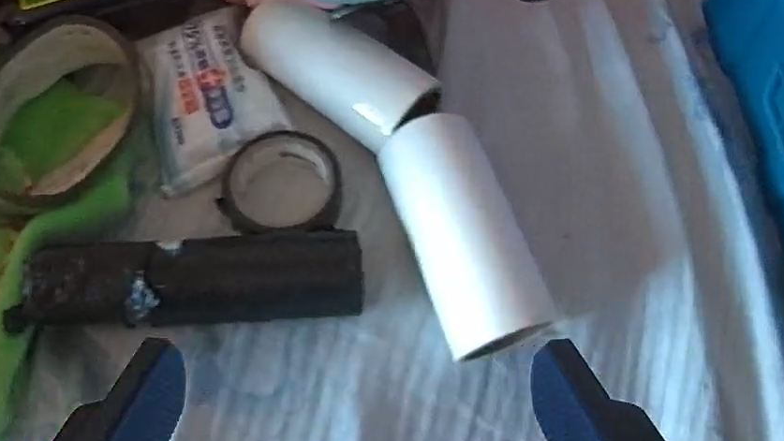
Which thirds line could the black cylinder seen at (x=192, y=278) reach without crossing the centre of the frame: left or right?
Left
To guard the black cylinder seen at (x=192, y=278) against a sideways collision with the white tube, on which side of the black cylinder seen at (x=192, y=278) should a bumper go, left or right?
Right
